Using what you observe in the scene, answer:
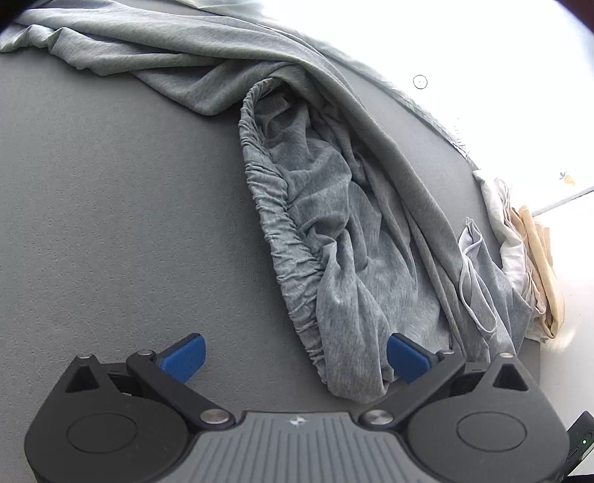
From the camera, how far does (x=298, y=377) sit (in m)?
0.18

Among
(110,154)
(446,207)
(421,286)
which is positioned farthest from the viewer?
(446,207)

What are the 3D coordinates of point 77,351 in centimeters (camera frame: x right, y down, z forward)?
(-12.3, 4.5, 11.4)

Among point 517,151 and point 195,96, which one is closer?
point 195,96

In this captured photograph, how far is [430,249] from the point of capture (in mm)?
269

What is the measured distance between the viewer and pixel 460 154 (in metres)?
0.46

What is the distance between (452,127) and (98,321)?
1.958 feet

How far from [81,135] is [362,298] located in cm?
23.6

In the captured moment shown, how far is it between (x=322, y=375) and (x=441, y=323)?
16.5 centimetres

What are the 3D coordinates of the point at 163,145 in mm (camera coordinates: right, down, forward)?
(-98, -92, 171)

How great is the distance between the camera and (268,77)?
0.18 meters

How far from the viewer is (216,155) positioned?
0.19 meters

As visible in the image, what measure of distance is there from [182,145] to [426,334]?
270 mm

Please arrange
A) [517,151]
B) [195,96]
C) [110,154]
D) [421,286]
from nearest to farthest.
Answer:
[110,154] < [195,96] < [421,286] < [517,151]

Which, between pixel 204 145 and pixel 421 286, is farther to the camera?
pixel 421 286

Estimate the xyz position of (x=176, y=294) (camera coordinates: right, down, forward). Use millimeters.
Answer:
(-72, 14, 153)

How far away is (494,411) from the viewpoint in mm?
51

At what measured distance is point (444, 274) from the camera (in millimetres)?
270

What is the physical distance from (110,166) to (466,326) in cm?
36.3

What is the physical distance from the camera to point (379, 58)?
33.2 centimetres

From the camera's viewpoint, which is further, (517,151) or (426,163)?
(517,151)

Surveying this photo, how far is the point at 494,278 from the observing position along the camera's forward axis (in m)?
0.34

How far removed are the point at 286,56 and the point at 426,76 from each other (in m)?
0.33
